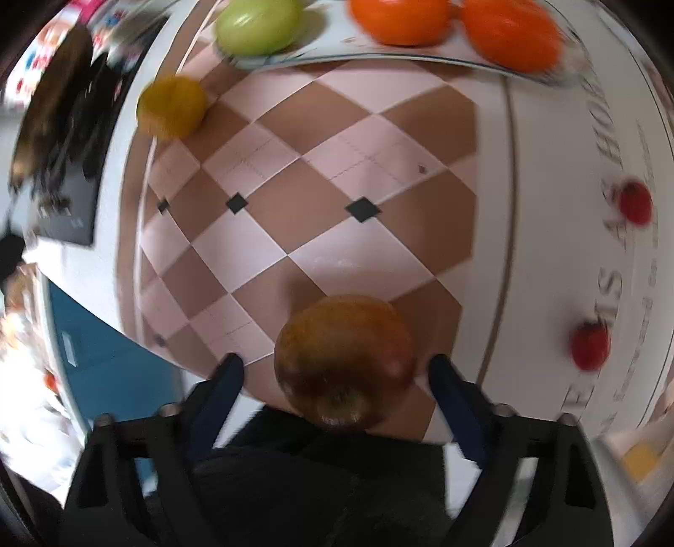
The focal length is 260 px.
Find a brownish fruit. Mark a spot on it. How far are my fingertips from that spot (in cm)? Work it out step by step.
Where the fingertips would meet: at (337, 357), depth ≈ 12.9 cm
Brownish fruit: at (345, 363), depth ≈ 9.7 cm
Forward = object depth - fingertip depth = 9.7 - 12.9 = -3.2 cm
Right of the fingertips ≈ 0.3 cm
Down from the fingertips ≈ -0.7 cm
Straight-line distance = sqrt(forward^2 + right^2 + down^2) = sqrt((-3.2)^2 + 0.3^2 + (-0.7)^2) = 3.3 cm
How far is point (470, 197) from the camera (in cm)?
12.6
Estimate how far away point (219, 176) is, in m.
0.165
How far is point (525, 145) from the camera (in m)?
0.110
